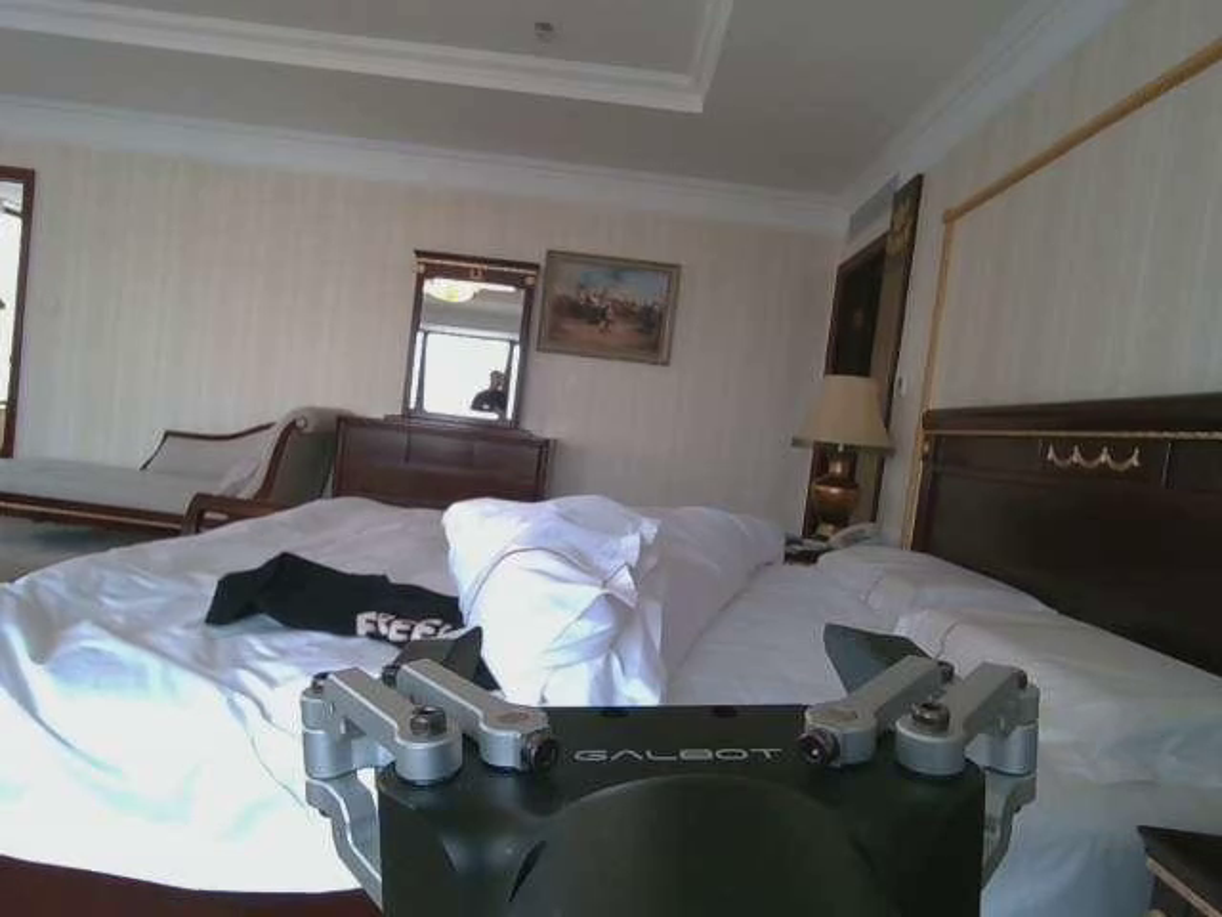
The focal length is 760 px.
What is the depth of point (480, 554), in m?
1.109
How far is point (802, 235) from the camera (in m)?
4.421
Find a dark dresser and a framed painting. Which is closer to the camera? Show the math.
Dark dresser: at (396, 459), depth: about 401.8 cm
Framed painting: at (608, 306), depth: about 443.2 cm
Comparison: 401.8 < 443.2
Closer: dark dresser
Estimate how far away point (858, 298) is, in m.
4.182
